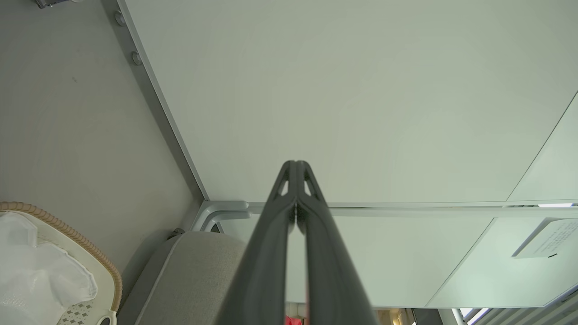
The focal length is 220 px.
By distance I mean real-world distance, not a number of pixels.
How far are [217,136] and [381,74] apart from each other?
0.541 m

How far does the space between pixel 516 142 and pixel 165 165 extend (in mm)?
1147

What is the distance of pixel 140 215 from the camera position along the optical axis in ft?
2.094

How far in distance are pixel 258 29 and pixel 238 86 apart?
0.535 ft

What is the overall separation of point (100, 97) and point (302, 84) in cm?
51.9

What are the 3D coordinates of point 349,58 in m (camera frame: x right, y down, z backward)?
(0.162, -0.306, -0.590)

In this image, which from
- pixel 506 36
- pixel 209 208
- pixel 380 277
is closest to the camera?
pixel 506 36

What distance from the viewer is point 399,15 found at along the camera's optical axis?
51.6cm

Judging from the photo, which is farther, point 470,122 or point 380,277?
point 380,277

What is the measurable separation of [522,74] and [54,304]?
113.6cm

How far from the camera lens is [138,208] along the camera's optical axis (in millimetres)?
633

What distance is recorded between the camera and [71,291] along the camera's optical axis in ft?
1.166

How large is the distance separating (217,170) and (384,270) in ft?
3.204

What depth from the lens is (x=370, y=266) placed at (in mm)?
1130

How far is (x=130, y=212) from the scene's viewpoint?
0.603m

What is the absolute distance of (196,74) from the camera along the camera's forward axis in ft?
2.075

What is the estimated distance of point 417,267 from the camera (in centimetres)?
111.1

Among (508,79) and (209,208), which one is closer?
(508,79)

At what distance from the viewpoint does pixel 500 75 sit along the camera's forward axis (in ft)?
1.816

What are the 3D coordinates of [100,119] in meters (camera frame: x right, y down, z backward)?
(-0.461, -0.130, -0.523)

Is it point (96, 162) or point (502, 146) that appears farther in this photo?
point (502, 146)

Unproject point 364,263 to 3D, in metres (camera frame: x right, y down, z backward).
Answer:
(0.382, 0.465, -1.120)

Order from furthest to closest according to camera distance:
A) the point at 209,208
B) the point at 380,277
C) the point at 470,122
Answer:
the point at 380,277 > the point at 209,208 > the point at 470,122
